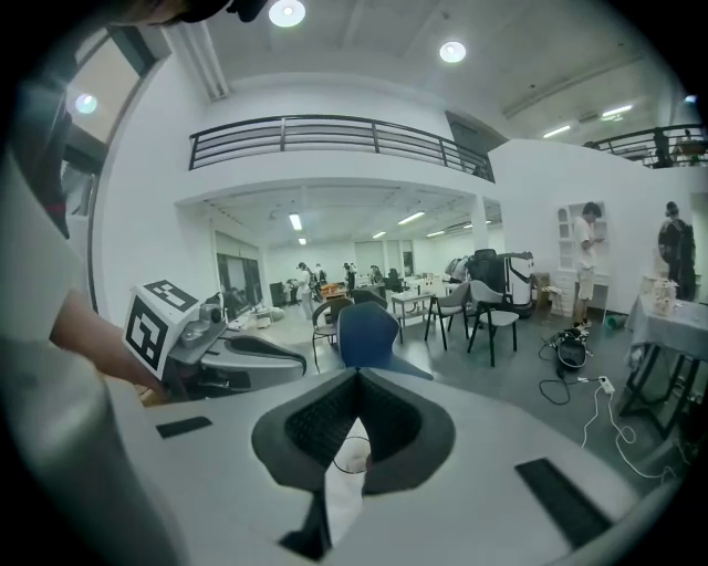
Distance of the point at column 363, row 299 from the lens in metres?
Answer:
About 2.09 m.
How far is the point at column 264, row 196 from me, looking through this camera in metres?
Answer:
About 3.14 m.
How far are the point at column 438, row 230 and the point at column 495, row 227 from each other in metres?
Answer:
About 2.86 m.
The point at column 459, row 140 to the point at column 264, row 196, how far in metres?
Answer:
About 7.06 m.
